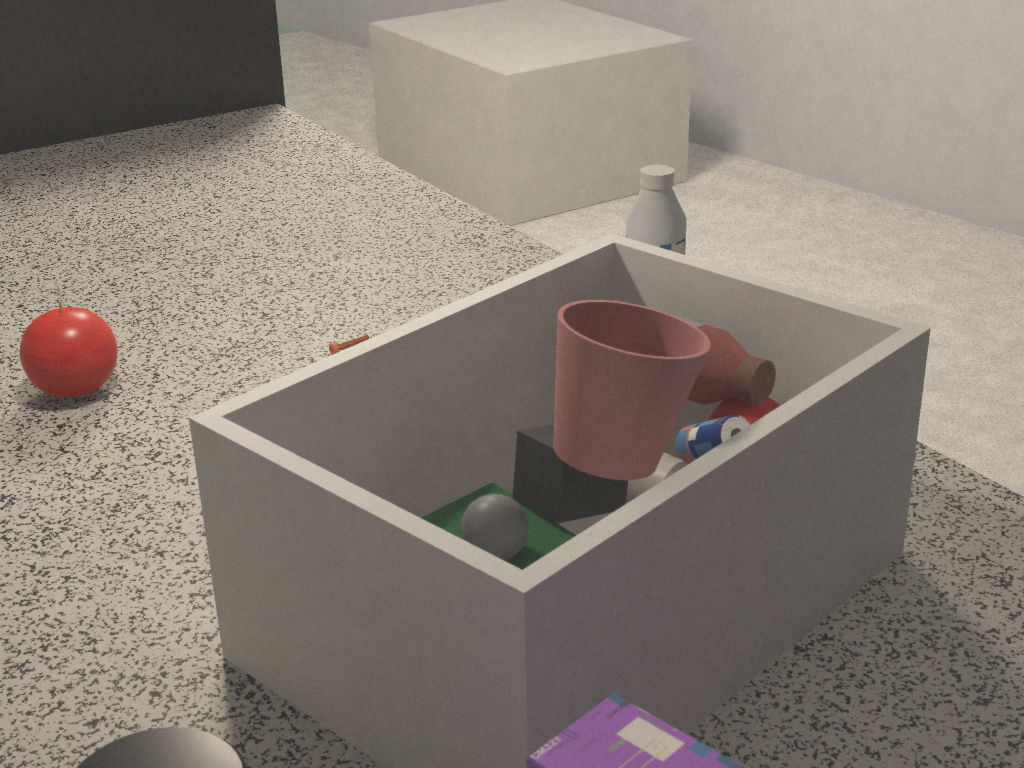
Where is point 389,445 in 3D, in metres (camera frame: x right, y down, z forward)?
(-0.080, 0.040, 0.921)

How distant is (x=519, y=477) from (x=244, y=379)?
0.422 metres

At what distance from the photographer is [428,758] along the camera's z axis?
2.484 ft

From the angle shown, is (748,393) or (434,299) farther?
(434,299)

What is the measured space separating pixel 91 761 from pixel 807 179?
3495mm

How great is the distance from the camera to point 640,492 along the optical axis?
0.911 meters

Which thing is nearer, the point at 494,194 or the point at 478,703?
the point at 478,703

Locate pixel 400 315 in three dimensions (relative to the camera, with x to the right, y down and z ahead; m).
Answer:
(-0.106, -0.065, 1.344)

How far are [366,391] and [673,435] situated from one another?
0.277m

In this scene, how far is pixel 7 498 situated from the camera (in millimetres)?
1061

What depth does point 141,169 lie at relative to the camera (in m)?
1.758

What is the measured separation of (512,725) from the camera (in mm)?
692

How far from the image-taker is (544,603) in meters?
0.663

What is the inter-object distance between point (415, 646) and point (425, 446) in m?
0.240

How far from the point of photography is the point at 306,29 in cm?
557.9

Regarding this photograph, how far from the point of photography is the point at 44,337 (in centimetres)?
116.6

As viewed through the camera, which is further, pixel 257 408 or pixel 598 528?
pixel 257 408
